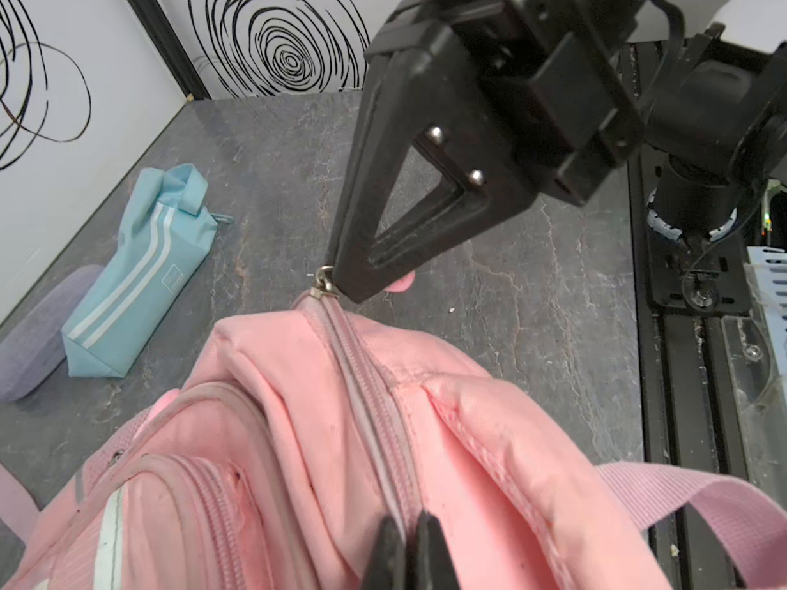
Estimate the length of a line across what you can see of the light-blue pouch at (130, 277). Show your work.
Physical size ~ 23.1 cm
Opposite edges: (68, 368), (200, 175)
Apparent size = sqrt((200 - 68)**2 + (368 - 175)**2) = 234 px
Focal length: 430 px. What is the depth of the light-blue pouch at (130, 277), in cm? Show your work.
Distance from the camera = focal length * physical size / apparent size = 430 * 23.1 / 234 = 42.4 cm
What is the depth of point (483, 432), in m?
0.113
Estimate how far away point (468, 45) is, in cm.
12.9
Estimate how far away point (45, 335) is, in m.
0.447
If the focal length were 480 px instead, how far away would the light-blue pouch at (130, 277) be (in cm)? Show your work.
Distance from the camera = focal length * physical size / apparent size = 480 * 23.1 / 234 = 47.4 cm
